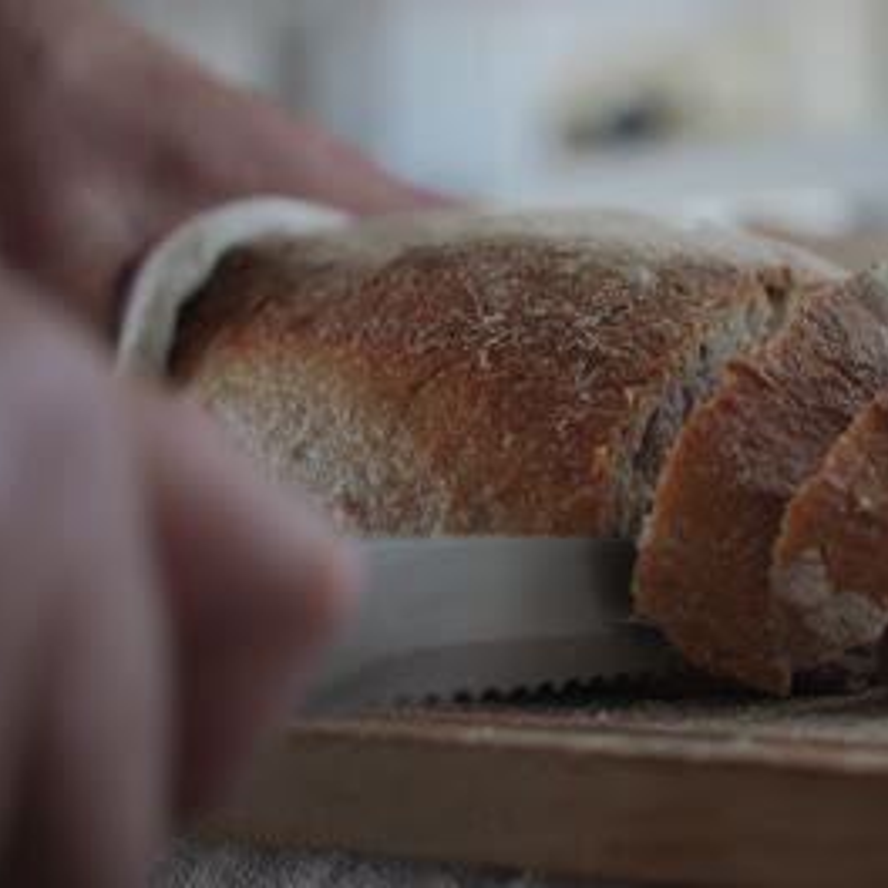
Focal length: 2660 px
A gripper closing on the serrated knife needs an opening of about 3.2cm.
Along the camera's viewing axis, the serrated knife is 56.3cm out.
